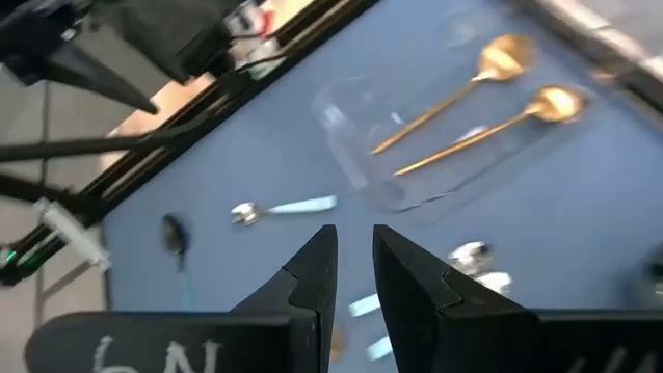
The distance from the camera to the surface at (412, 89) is 432mm.
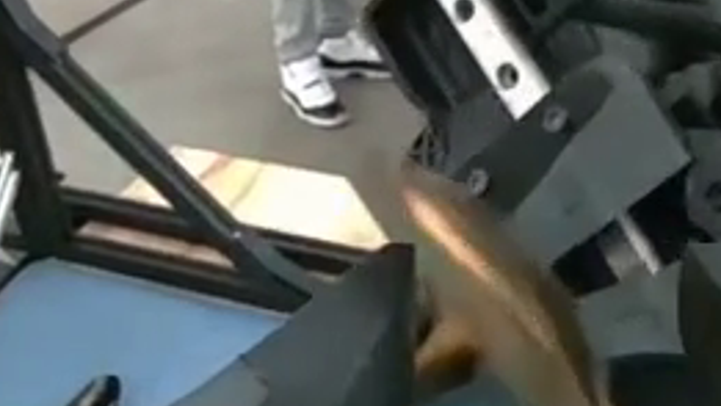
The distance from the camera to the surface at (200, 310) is 751mm.
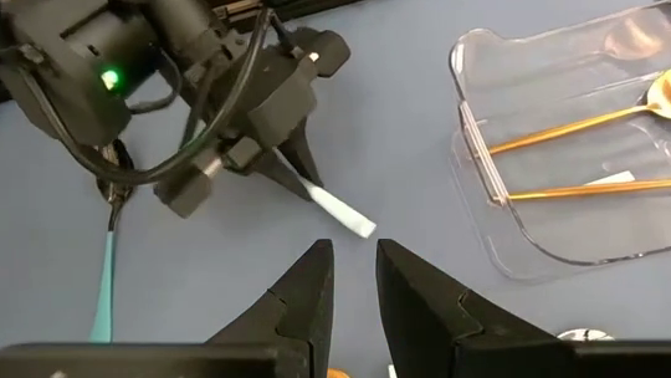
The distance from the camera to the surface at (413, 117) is 377mm.
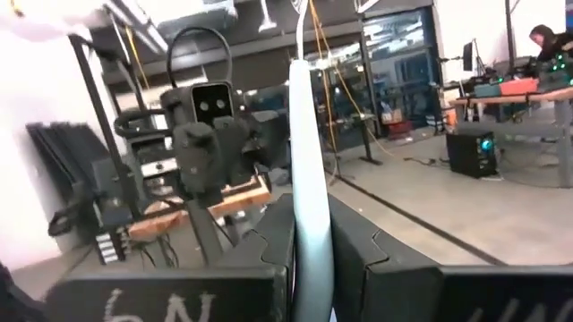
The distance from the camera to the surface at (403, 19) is 5272mm.
